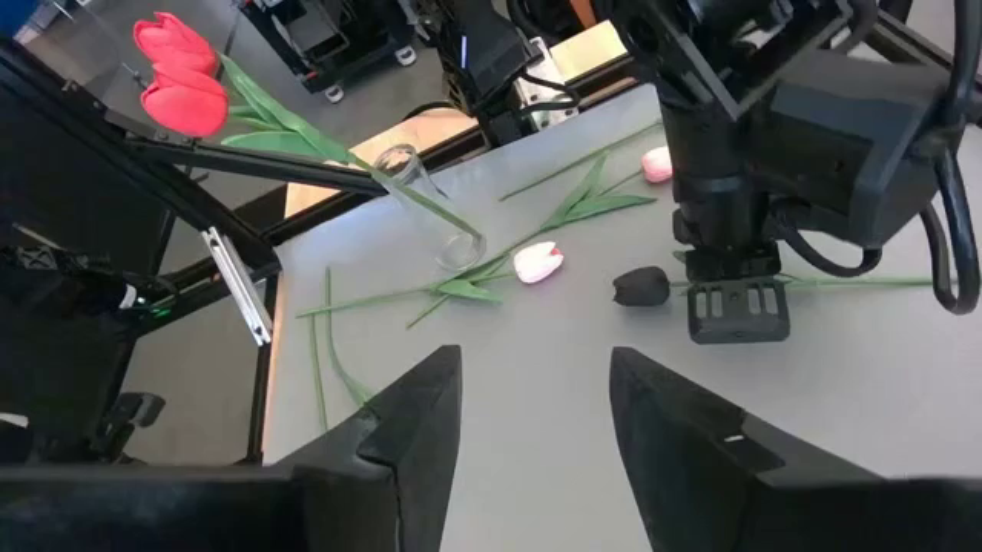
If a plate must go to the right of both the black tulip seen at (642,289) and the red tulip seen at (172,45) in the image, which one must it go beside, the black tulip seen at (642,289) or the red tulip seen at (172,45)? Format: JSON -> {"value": "the black tulip"}
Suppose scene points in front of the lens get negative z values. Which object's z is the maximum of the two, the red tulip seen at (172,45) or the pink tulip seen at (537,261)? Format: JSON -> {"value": "the red tulip"}
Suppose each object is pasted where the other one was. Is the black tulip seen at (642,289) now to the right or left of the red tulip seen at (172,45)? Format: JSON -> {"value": "left"}
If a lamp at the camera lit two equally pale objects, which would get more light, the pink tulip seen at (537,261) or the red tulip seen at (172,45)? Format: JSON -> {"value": "the red tulip"}
